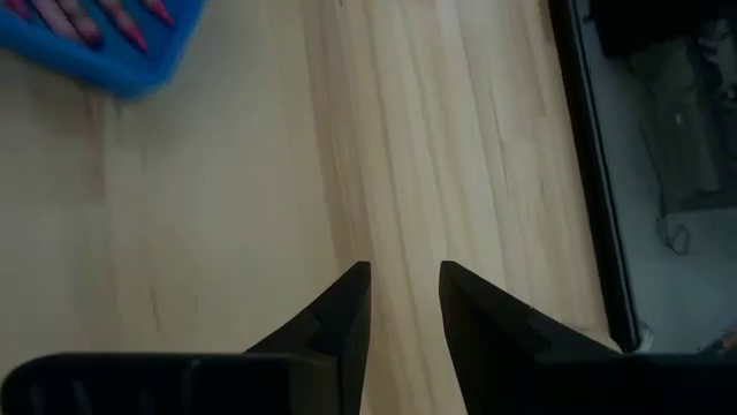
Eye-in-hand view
[INFO] forward gap from the gripper tips along the approach axis to the pink-red crayon seen at (127, 24): 101mm
[INFO] sideways and up-down gripper shift to the pink-red crayon seen at (127, 24): Left 128mm and up 76mm
